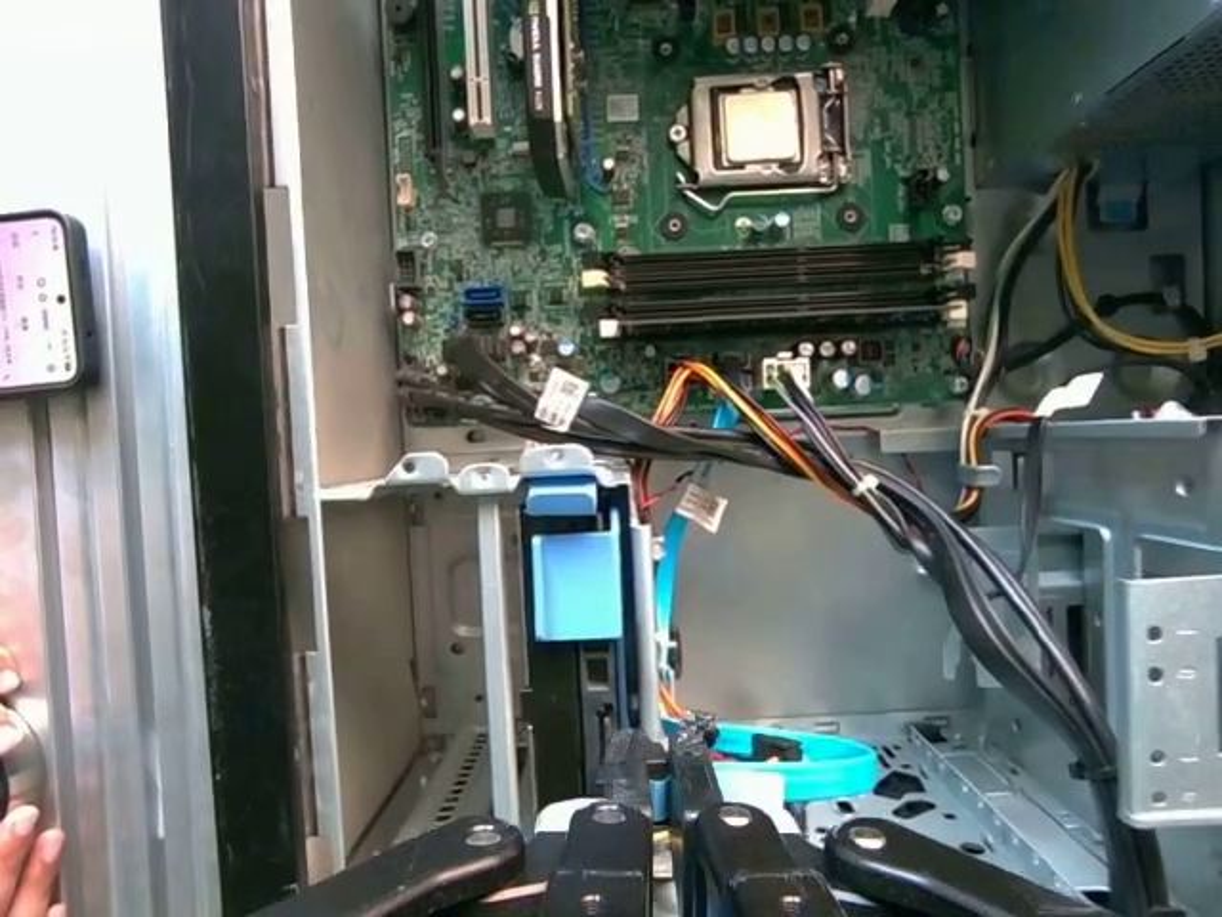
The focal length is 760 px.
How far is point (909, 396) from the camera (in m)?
0.32
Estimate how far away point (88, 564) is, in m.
0.34
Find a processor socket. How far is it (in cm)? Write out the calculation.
Location: (749, 128)
Edge pixels: (671, 135), (846, 127)
Size in the image = √((846 − 671)² + (135 − 127)²) = 175 px
True size ≈ 7.4 cm
Depth = focal length × true size / size in the image = 760 × 7.4 / 175 = 32.1 cm
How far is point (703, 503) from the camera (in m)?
0.29
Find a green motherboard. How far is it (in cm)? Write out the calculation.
Location: (482, 228)
Edge pixels: (396, 206), (967, 206)
Size in the image = 967 − 396 = 571 px
True size ≈ 24.2 cm
Depth = focal length × true size / size in the image = 760 × 24.2 / 571 = 32.2 cm
